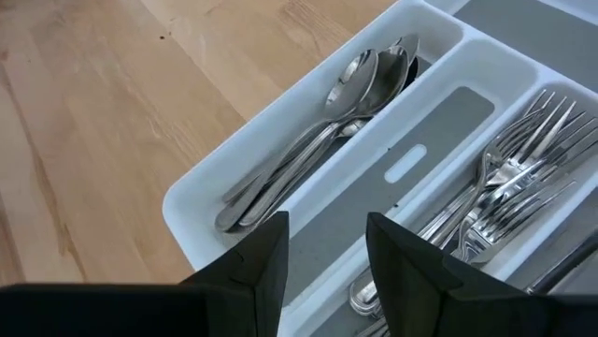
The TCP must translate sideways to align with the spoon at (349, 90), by 1.0 inches right.
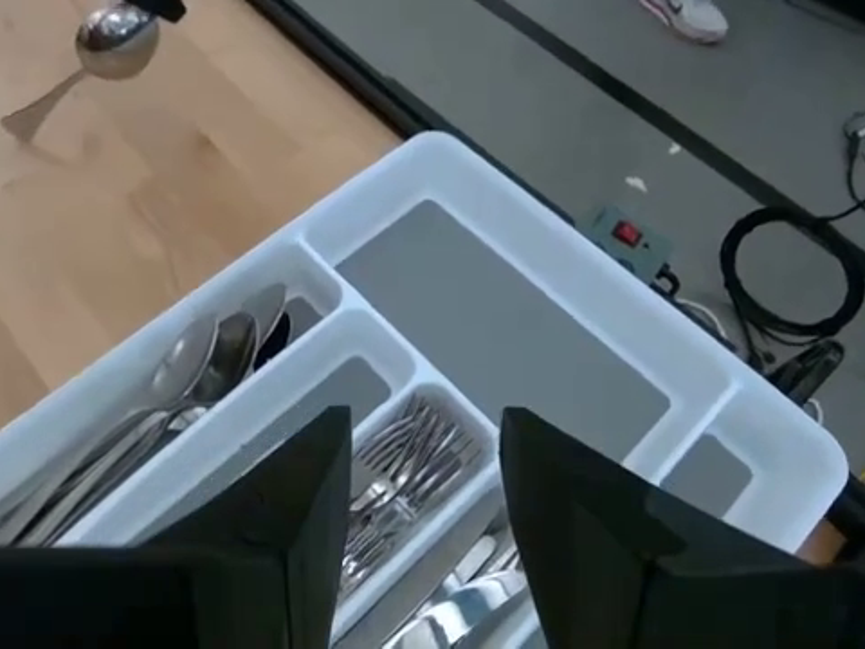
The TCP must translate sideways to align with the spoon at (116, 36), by 6.4 inches left.
